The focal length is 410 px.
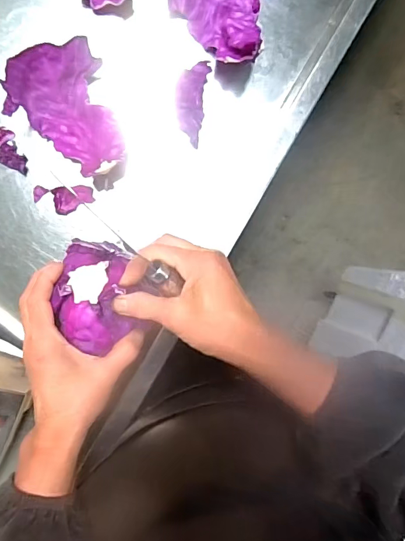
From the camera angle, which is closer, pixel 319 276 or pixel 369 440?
pixel 369 440

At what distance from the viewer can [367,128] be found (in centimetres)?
129.9

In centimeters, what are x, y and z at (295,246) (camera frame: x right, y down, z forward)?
(28.5, -8.0, 130.8)

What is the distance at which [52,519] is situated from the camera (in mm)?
312

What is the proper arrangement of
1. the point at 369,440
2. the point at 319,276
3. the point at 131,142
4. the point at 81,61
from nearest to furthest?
the point at 369,440, the point at 81,61, the point at 131,142, the point at 319,276

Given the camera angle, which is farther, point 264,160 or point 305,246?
point 305,246

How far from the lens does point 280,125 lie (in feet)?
1.475

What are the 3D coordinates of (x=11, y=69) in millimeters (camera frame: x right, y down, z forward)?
(-188, -199, 366)

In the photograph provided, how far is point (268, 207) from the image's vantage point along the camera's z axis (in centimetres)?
129.2

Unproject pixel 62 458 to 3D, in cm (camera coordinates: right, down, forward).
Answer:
(-11.2, 14.8, 32.9)

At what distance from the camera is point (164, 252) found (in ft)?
1.092

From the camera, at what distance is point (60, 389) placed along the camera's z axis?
0.333 m

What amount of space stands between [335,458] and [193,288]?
5.99 inches

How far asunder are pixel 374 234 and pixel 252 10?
3.482 feet

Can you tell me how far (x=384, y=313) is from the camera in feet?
2.558

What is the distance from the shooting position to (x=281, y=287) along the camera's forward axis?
1306mm

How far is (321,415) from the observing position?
31.9cm

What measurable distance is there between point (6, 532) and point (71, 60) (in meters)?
0.417

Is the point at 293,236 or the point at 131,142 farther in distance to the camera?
the point at 293,236

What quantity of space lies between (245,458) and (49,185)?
1.080 ft

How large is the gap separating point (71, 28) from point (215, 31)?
165mm

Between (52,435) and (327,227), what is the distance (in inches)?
44.99

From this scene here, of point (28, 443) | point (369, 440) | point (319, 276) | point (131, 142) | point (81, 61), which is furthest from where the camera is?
point (319, 276)
